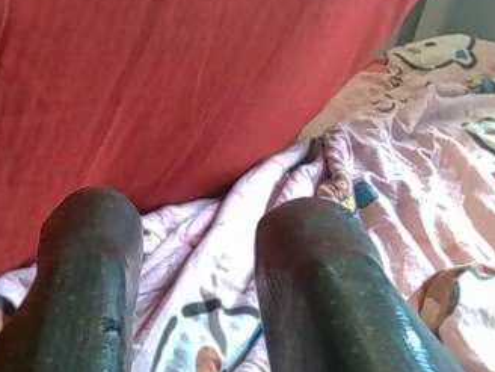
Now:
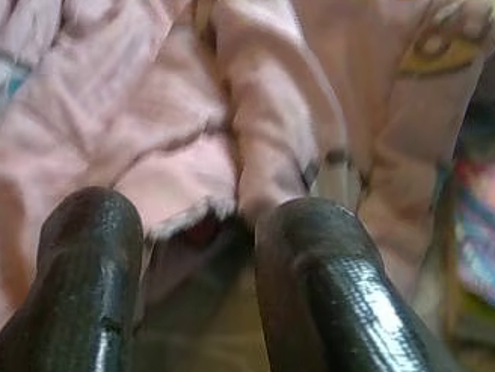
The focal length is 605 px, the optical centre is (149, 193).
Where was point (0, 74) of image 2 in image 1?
[247, 329]
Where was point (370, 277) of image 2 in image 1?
on the gripper
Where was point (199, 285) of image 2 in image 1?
out of view
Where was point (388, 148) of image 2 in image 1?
out of view
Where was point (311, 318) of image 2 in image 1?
on the gripper
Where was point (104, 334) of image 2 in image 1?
on the gripper
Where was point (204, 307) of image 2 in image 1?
out of view
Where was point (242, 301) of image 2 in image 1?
out of view
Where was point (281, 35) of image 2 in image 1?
out of view
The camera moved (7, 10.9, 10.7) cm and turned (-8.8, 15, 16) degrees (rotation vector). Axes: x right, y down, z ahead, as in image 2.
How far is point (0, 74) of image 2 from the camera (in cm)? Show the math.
Same point in image 1: (247, 329)
Lens distortion: small
With the camera's turn undone = (247, 329) rotated by (8.8, -15, -16) degrees = (109, 224)
Shift in y = 224 − 74 = 150 px
Pixels from centre = 224 − 193 = 31 px
Depth = (focal length × move down − pixels from centre × move ahead) / shift = (605 × 10.9 − 31 × 10.7) / 150 = (6594.5 − 331.7) / 150 = 6262.8 / 150 = 41.8 cm
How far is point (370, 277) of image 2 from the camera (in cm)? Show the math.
Same point in image 1: it moves with the camera, so can't triangulate
Depth ≈ 6.9 cm
